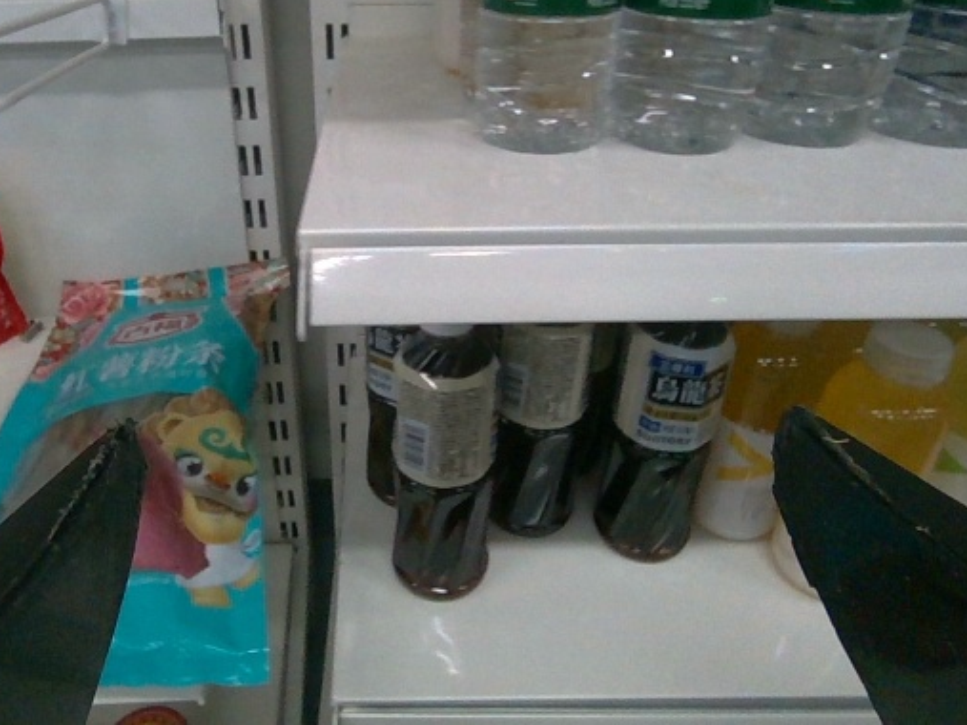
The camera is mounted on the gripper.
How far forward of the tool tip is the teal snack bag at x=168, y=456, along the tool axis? The teal snack bag at x=168, y=456: 10.9 inches.
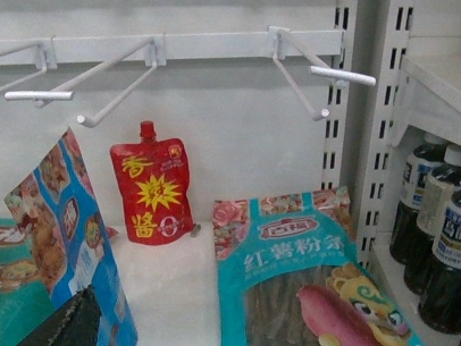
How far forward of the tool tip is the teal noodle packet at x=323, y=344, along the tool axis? The teal noodle packet at x=323, y=344: 8.8 inches.
